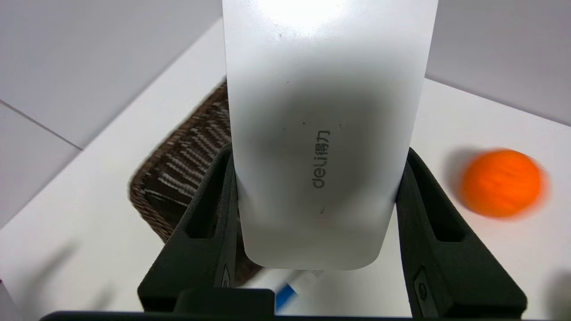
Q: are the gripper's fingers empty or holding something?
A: holding something
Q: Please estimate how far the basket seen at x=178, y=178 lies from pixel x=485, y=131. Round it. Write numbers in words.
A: forty-two centimetres
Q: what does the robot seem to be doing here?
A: it seems to be picking up or moving a smooth white deli-branded item above the table.
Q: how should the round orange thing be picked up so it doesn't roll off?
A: grip both sides gently
